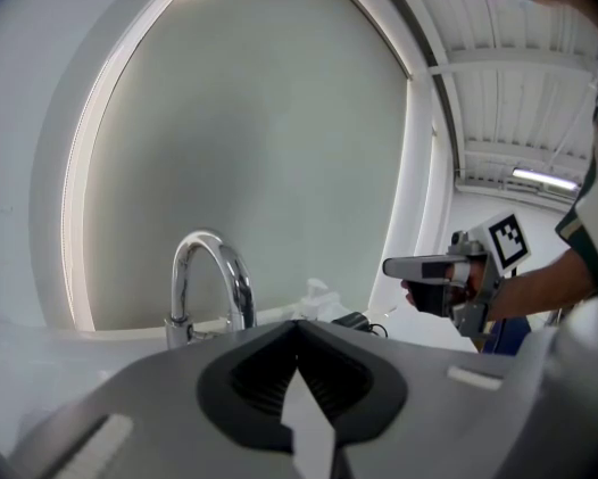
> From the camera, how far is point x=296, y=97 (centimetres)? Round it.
48 centimetres.
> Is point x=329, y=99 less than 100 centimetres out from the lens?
Yes.
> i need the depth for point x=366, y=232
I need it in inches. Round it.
39 inches.
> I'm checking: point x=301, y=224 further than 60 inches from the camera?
No.
